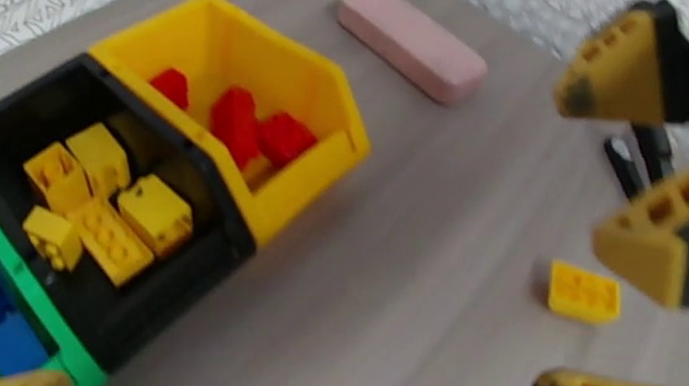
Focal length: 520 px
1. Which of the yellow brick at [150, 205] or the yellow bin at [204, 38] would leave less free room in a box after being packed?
The yellow bin
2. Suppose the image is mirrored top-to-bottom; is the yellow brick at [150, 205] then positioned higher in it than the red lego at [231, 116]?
Yes
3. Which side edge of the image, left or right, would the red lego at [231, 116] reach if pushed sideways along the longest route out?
Right
